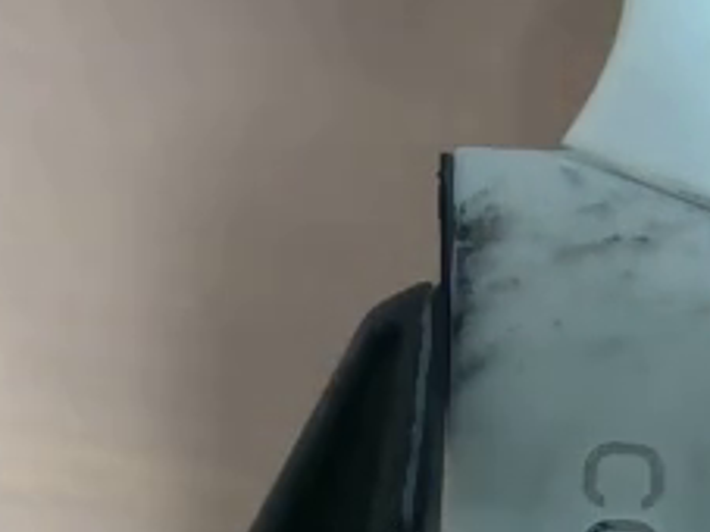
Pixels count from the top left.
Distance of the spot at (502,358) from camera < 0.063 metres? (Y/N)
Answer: N
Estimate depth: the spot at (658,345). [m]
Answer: 0.115
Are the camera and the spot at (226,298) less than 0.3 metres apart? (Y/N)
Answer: Y
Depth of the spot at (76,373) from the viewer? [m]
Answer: 0.164
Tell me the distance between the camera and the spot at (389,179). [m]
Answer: 0.167
